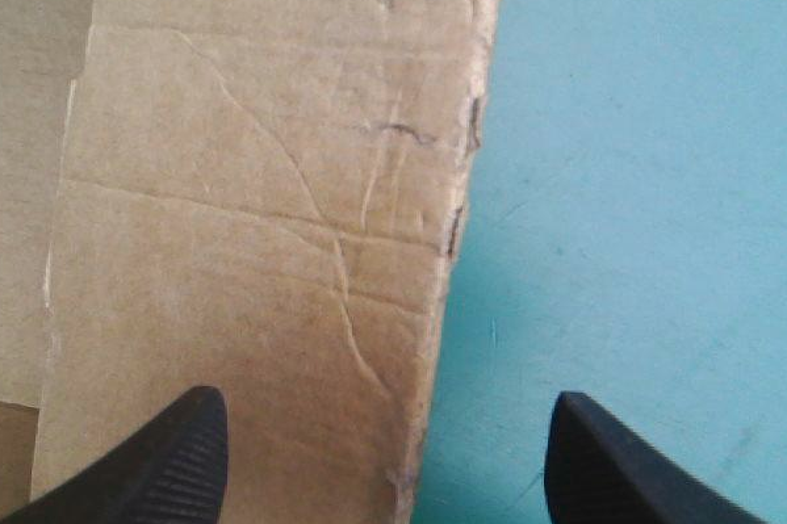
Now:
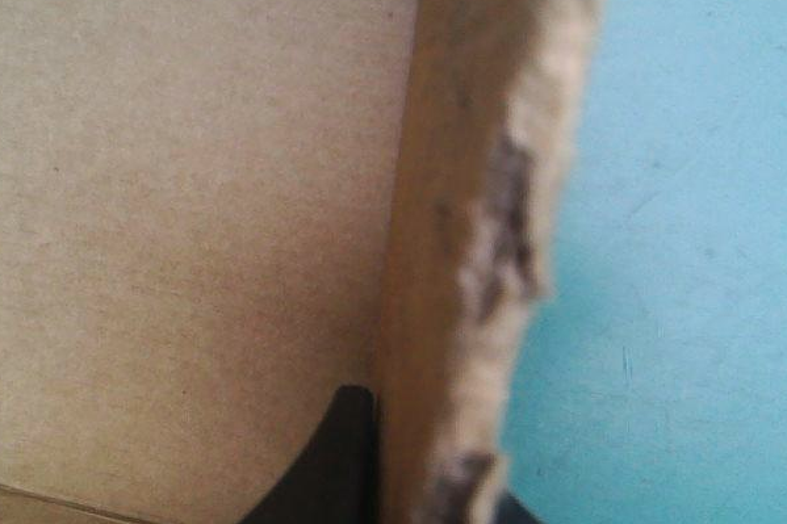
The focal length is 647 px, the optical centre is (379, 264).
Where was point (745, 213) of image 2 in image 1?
[587, 224]
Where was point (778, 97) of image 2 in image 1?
[615, 142]
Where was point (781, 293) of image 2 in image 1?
[609, 287]
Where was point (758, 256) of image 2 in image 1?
[594, 258]
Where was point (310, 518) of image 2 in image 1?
on the gripper
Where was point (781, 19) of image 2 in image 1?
[621, 86]
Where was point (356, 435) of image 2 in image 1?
on the gripper
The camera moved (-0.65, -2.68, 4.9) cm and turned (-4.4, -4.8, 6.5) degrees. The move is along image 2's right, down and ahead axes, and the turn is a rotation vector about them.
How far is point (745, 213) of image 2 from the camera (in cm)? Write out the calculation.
Same point in image 1: (587, 224)
Lens distortion: small
With the camera's turn undone = (587, 224) rotated by (4.4, 4.8, -6.5) degrees = (642, 144)
Disparity in x = 642 - 745 = -103 px
Pixels from centre = 642 - 379 = 263 px
Depth = (focal length * move right - pixels from centre * move ahead) / disparity = (647 * (-0.65) - 263 * 4.9) / (-103) = (-420.55 - 1288.7) / (-103) = -1709.25 / (-103) = 16.6 cm
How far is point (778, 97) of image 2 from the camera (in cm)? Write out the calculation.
Same point in image 1: (615, 142)
Lens distortion: small
With the camera's turn undone = (615, 142) rotated by (4.4, 4.8, -6.5) degrees = (664, 54)
Disparity in x = 664 - 778 = -114 px
Pixels from centre = 664 - 379 = 285 px
Depth = (focal length * move right - pixels from centre * move ahead) / disparity = (647 * (-0.65) - 285 * 4.9) / (-114) = (-420.55 - 1396.5) / (-114) = -1817.05 / (-114) = 15.9 cm
